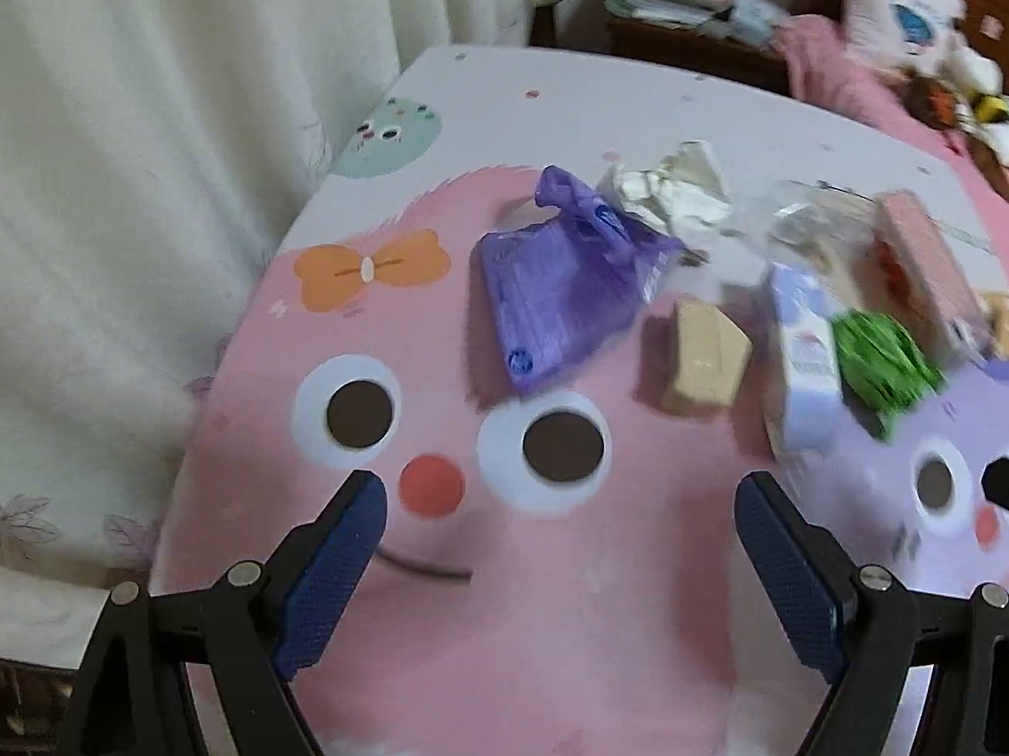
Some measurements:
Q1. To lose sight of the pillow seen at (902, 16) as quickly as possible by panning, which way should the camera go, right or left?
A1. left

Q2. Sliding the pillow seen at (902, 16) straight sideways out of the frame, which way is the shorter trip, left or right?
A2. right

